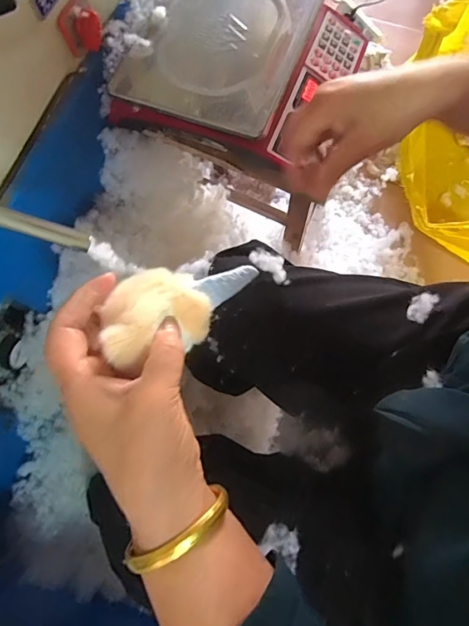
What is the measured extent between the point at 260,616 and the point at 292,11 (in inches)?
26.75

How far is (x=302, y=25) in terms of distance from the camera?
0.557 metres

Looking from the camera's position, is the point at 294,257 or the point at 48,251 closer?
the point at 48,251

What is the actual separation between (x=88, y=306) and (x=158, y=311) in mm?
47

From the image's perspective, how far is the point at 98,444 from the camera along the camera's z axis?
25.0 cm

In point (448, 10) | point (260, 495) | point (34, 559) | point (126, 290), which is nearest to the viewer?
point (126, 290)

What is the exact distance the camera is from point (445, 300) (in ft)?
1.413

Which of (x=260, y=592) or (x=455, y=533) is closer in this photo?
(x=455, y=533)

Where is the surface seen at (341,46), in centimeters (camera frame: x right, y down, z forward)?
(16.8, -42.2, 58.9)

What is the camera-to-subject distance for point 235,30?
54.1 centimetres

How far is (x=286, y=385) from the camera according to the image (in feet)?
1.526

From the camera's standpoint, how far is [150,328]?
0.259 meters

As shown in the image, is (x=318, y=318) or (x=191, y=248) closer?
(x=318, y=318)

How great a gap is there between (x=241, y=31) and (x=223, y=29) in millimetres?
31

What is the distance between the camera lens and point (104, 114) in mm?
585

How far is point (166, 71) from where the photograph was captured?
53.1cm

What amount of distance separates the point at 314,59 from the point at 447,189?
65.7 cm

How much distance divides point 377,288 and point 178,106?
14.14 inches

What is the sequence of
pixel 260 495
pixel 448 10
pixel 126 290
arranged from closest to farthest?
pixel 126 290
pixel 260 495
pixel 448 10

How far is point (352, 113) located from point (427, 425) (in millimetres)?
219

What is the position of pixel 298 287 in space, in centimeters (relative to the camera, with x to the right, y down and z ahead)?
(7.0, -3.1, 44.9)

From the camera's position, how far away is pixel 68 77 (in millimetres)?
516

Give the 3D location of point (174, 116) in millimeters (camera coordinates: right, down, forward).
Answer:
(-81, -268, 531)
